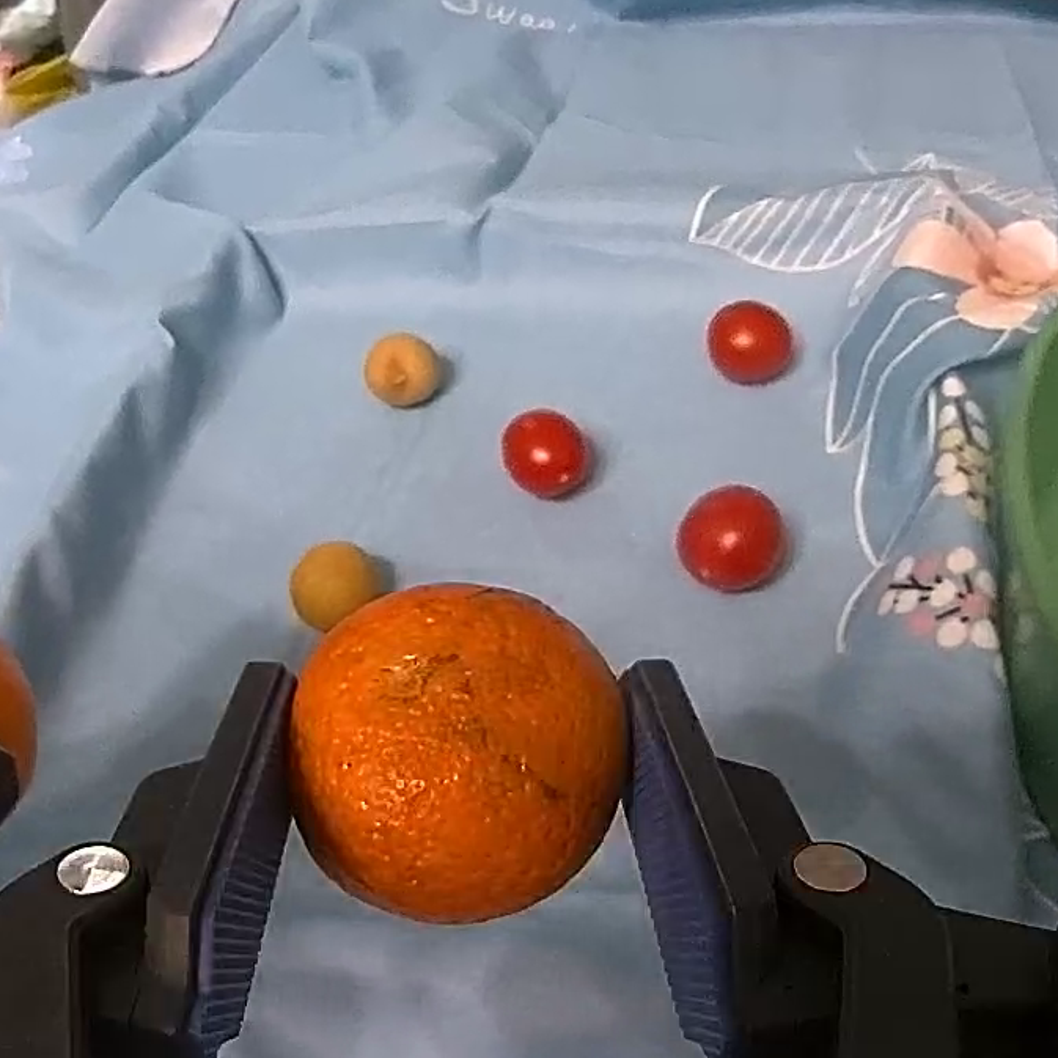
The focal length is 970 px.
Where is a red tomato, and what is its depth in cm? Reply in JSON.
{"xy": [731, 540], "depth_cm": 25.2}
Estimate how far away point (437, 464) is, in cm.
32.3
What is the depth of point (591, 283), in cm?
36.0
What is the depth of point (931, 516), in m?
0.232
